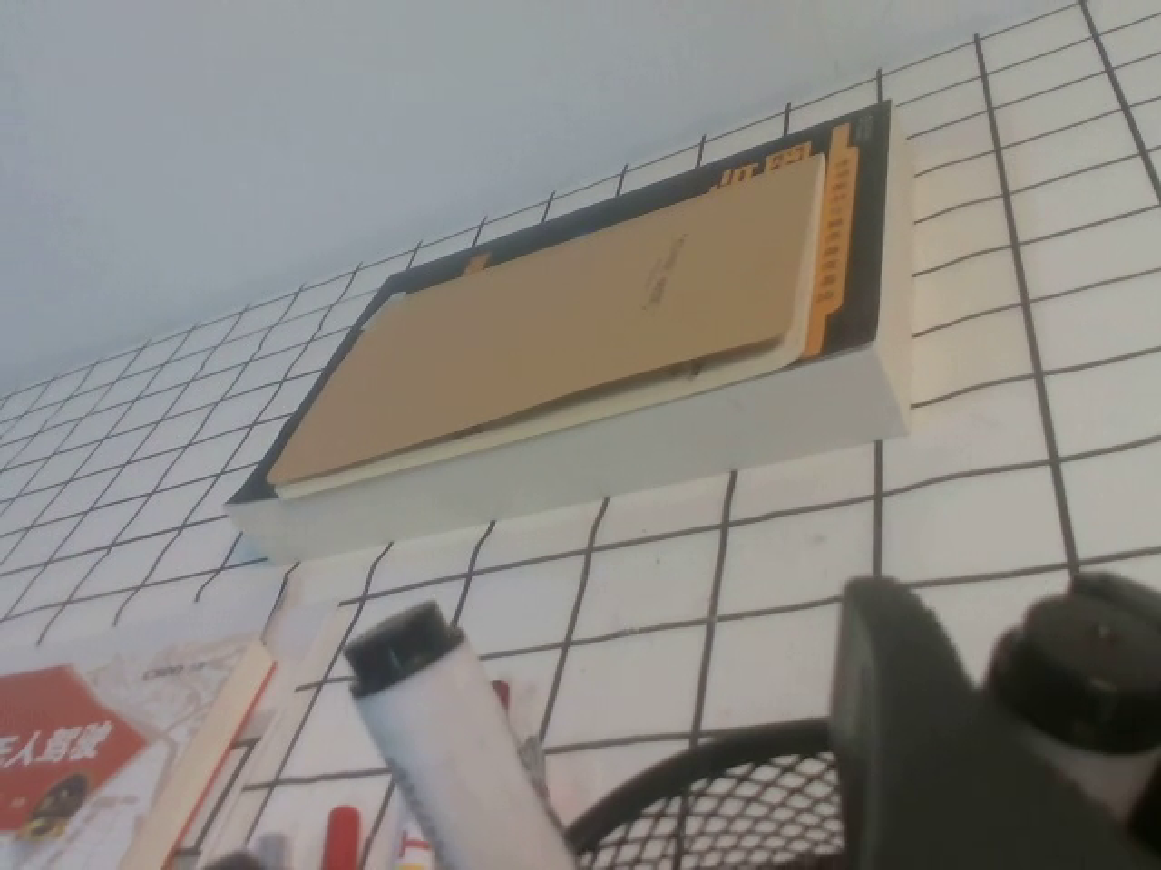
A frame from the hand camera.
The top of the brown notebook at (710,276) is 0.05m above the table.
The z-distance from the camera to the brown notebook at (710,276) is 0.39m.
